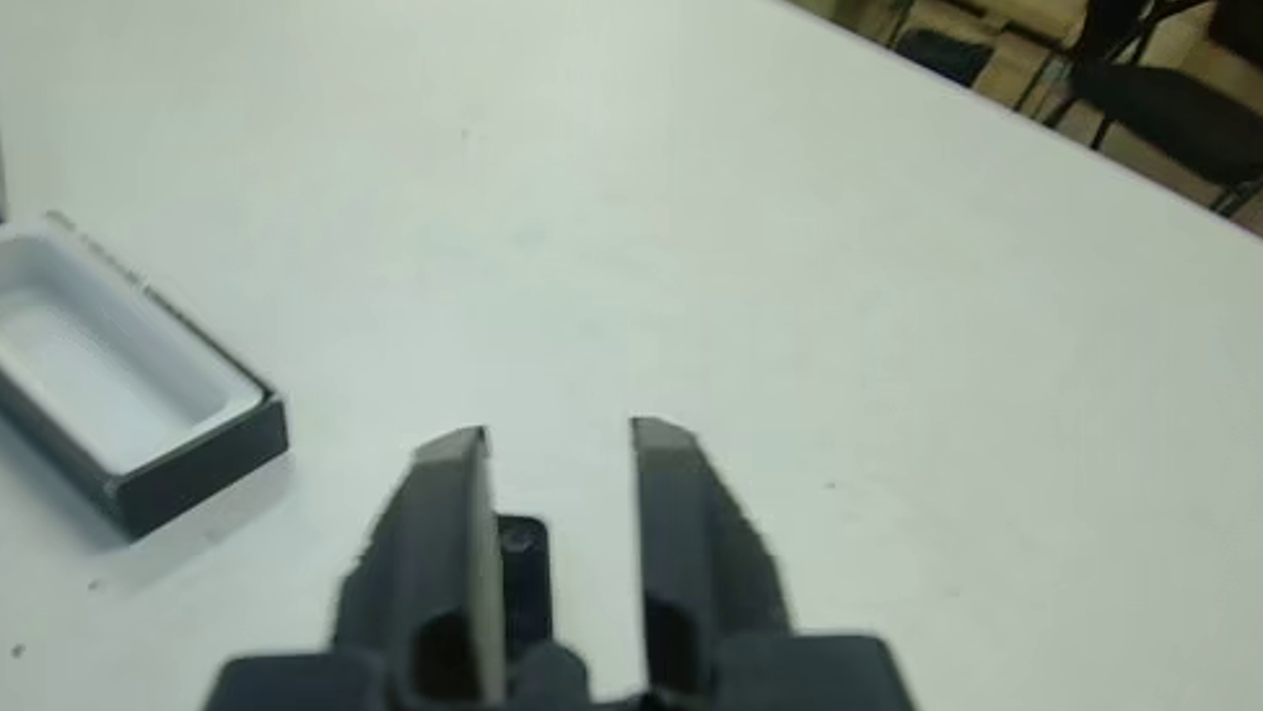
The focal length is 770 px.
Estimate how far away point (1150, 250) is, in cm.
42.8
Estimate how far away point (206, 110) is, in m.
0.329
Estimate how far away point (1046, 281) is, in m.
0.378
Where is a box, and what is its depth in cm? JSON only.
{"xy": [22, 286], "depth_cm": 23.2}
